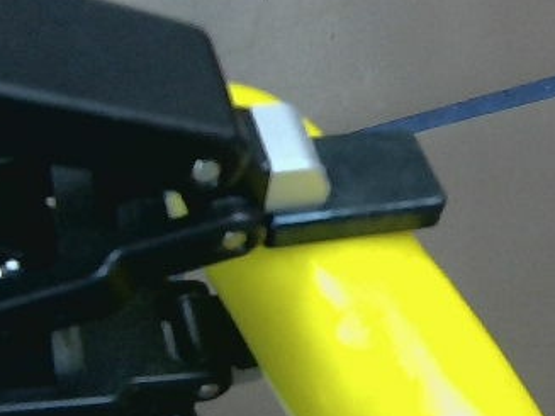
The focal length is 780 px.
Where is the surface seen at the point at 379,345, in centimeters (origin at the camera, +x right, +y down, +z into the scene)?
(1.8, 2.4, 13.6)

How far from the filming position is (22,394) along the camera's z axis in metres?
0.154

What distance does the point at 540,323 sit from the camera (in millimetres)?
328

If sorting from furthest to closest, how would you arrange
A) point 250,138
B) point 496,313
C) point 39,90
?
point 496,313 > point 250,138 > point 39,90

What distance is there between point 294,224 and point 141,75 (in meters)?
0.038

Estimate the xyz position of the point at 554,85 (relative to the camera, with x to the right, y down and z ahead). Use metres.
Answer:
(0.124, -0.055, 0.342)

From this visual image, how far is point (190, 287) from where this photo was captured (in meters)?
0.179

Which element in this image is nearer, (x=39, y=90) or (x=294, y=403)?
(x=39, y=90)

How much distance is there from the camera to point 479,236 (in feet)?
1.173

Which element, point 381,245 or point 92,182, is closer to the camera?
point 92,182

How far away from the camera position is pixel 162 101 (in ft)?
0.407

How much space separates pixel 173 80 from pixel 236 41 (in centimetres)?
39.4

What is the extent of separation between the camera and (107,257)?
13.3cm

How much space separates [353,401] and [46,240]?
0.194 feet

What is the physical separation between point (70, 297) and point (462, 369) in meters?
0.068

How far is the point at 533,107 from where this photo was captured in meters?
0.348

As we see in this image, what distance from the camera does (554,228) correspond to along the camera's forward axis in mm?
331

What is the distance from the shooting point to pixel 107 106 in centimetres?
11.8

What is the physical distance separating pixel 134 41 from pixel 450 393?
7.9cm

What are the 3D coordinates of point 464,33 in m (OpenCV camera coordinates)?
(0.093, -0.087, 0.383)

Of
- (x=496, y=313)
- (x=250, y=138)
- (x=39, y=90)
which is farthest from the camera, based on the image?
(x=496, y=313)

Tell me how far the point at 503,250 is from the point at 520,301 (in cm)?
2.5
